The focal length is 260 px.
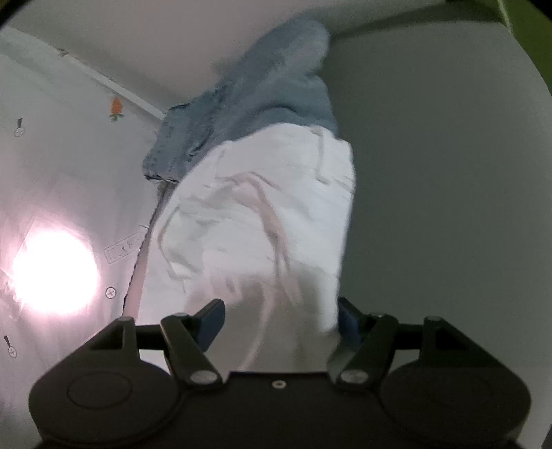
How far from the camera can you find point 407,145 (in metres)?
0.193

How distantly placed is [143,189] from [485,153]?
2.068ft

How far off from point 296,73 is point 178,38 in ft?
1.107

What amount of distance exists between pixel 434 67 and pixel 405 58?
0.045 m

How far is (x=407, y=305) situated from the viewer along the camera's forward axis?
15.4 cm

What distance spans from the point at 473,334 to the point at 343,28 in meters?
0.454

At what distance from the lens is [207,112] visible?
1.227ft

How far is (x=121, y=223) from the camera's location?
0.515 metres

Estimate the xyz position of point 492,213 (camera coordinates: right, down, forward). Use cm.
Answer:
(14.6, -1.8, 13.0)

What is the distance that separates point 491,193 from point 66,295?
0.701 m

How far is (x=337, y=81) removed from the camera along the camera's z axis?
285mm

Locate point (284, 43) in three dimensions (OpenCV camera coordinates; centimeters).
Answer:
(0.7, -28.5, 29.2)

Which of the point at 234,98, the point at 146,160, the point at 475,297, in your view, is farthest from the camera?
the point at 146,160

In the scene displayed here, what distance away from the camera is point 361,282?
0.599 ft

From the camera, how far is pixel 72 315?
0.417 metres

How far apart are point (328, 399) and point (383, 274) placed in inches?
5.54

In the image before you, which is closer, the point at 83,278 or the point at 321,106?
the point at 321,106

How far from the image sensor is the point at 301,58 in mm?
251

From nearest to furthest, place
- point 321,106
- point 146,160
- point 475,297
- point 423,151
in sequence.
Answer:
point 475,297
point 423,151
point 321,106
point 146,160

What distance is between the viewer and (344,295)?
0.617 feet

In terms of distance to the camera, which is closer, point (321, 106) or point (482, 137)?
point (482, 137)

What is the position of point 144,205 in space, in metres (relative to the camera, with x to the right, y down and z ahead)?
(-0.322, -0.080, 0.547)

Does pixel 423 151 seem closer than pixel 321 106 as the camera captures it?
Yes
